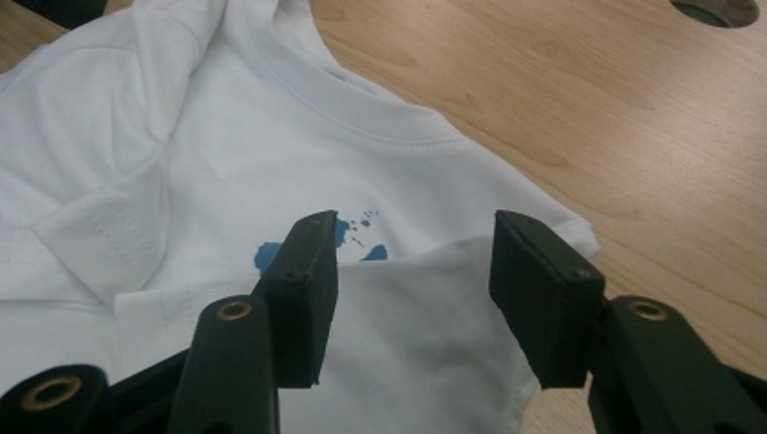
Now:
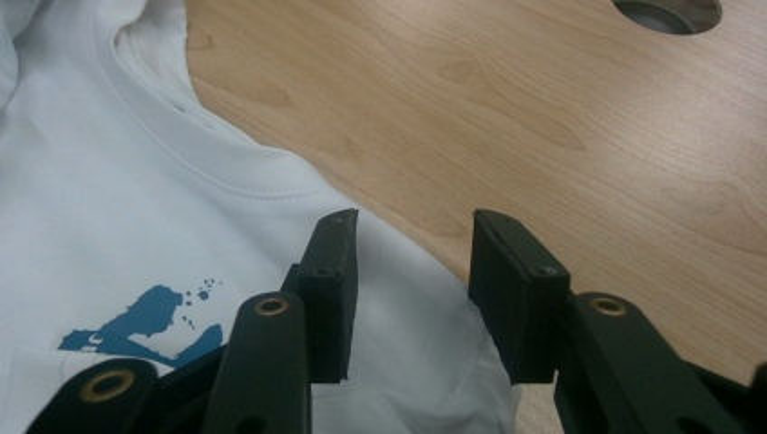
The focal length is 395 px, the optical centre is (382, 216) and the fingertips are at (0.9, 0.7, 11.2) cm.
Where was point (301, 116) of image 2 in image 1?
[427, 75]
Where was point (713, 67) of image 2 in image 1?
[754, 54]
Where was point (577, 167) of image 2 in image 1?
[650, 122]
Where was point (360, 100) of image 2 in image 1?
[473, 65]
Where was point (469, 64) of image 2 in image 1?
[556, 42]
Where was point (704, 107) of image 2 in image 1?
[749, 83]
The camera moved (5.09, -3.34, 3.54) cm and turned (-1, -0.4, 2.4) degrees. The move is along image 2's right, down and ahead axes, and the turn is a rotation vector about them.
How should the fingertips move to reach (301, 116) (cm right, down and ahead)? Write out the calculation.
Same point in image 1: (427, 75)
Lens distortion: small
With the camera's turn undone = (427, 75) rotated by (1, 0.4, -2.4) degrees = (424, 65)
Parallax in x = 424 − 301 = 123 px
Pixels from centre = 424 − 382 = 42 px
Depth = (focal length × move right − pixels from centre × move ahead) ÷ parallax = (395 × 5.09 − 42 × 3.54) ÷ 123 = (2010.55 − 148.68) ÷ 123 = 1861.87 ÷ 123 = 15.1 cm
Right of the camera = (x − centre x) × depth ÷ focal length = (301 − 382) × 15.1 ÷ 395 = -3.1 cm
Down from the camera = (y − centre y) × depth ÷ focal length = (116 − 216) × 15.1 ÷ 395 = -3.8 cm
Offset = (right, down, depth) − fingertips = (-3.1, -3.8, 15.1) − (0.9, 0.7, 11.2) = (-4.0, -4.5, 3.9) cm
Would the fingertips close on that exact spot? no
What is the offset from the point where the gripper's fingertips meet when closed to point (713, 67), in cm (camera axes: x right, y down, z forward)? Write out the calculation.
Same point in image 1: (754, 54)
Lens distortion: small
With the camera's turn undone = (754, 54) rotated by (1, 0.4, -2.4) degrees = (755, 29)
Parallax in x = 755 − 713 = 42 px
Pixels from centre = 755 − 382 = 373 px
Depth = (focal length × move right − pixels from centre × move ahead) ÷ parallax = (395 × 5.09 − 373 × 3.54) ÷ 42 = (2010.55 − 1320.42) ÷ 42 = 690.13 ÷ 42 = 16.4 cm
Right of the camera ≈ 13.9 cm
Down from the camera ≈ -6.3 cm
Offset = (right, down, depth) − fingertips = (13.9, -6.3, 16.4) − (0.9, 0.7, 11.2) = (13.0, -7.0, 5.2) cm
Would the fingertips close on that exact spot? no
